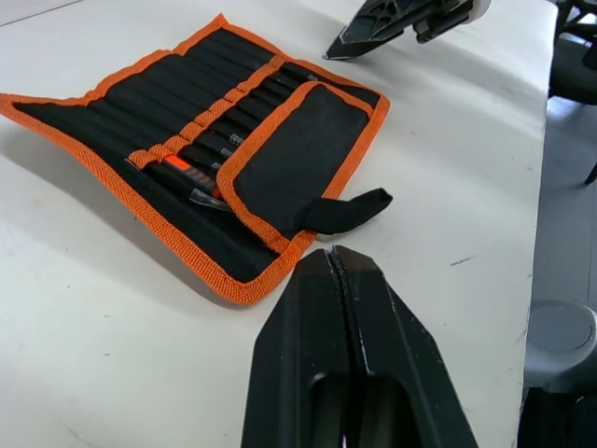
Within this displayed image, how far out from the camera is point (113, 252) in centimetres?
17.1

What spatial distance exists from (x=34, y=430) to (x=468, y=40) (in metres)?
0.471

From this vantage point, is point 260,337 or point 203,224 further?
point 203,224

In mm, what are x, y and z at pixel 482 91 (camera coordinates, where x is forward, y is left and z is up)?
(334, -169, 120)

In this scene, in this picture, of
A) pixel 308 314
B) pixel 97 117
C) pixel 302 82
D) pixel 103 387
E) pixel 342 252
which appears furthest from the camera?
pixel 302 82

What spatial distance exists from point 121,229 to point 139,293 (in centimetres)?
3.7

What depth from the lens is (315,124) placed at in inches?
9.21

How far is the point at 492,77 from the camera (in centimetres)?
35.3

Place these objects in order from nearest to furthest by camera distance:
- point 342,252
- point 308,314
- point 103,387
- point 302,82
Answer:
point 308,314 → point 342,252 → point 103,387 → point 302,82

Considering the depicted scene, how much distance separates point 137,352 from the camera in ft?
0.483

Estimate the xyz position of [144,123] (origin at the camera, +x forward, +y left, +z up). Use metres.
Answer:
(0.201, 0.085, 0.054)

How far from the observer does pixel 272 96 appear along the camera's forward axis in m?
0.242

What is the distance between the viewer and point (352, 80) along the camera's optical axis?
0.903ft

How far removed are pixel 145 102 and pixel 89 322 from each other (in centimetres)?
12.7

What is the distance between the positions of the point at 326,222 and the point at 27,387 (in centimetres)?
14.0

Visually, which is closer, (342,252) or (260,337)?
(260,337)

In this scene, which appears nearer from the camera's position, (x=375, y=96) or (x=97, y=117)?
(x=97, y=117)

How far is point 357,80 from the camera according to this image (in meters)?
0.302

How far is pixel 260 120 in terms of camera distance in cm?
22.3

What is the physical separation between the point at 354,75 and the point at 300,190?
156mm

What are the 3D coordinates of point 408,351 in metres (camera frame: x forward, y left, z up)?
(0.061, -0.018, -0.022)

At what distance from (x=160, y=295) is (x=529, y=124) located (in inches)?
12.74

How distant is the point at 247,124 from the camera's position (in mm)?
217
